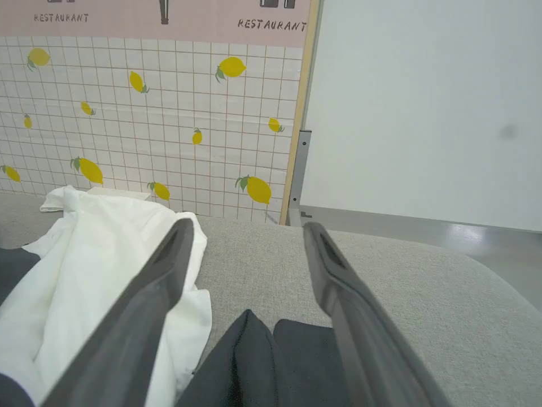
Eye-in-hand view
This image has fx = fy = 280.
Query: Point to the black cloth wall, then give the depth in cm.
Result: I don't see the black cloth wall anywhere in the frame.
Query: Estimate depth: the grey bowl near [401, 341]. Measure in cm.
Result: I can't find the grey bowl in this picture.
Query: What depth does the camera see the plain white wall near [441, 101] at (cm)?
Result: 97.0 centimetres
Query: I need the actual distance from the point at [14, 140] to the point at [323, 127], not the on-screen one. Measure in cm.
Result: 111.3 centimetres
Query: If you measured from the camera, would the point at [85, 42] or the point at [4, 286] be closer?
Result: the point at [4, 286]
